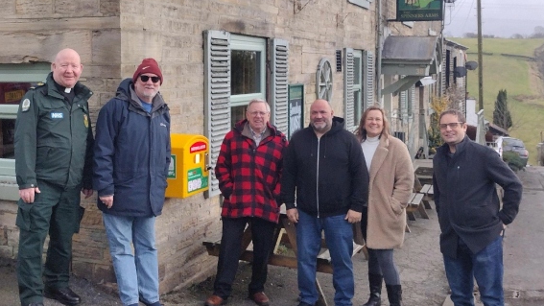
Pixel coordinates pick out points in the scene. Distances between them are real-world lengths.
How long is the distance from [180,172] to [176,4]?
1624mm

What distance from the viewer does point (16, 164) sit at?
17.1 ft

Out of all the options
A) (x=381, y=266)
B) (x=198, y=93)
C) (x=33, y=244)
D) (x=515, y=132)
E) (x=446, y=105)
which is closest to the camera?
(x=33, y=244)

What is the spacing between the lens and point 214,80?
786 centimetres

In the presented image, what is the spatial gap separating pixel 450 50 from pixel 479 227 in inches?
1126

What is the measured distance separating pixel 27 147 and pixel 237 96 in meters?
3.73

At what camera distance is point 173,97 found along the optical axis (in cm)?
706

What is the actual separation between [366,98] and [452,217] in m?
10.4

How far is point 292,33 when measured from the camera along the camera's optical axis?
34.7 feet

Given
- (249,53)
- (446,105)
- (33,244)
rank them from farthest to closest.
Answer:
(446,105) > (249,53) > (33,244)

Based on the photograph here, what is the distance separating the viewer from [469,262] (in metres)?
5.86

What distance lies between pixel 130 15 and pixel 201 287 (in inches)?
106

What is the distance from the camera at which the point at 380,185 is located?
6.35 meters

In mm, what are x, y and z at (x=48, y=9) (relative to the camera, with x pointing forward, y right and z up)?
(6251, -1796, 1159)

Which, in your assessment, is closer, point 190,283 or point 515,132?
point 190,283

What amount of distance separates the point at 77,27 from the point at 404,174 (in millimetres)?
2837

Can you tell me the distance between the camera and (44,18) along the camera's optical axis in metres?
6.27

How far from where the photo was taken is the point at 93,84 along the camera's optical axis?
6.17m

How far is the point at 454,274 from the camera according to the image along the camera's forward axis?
595cm

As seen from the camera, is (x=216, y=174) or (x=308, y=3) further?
(x=308, y=3)

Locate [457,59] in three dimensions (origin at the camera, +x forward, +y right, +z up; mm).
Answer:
(36387, 8309, 4182)

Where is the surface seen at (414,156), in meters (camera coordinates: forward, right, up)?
(21.54, 3.83, -0.11)

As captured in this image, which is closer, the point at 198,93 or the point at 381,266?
the point at 381,266
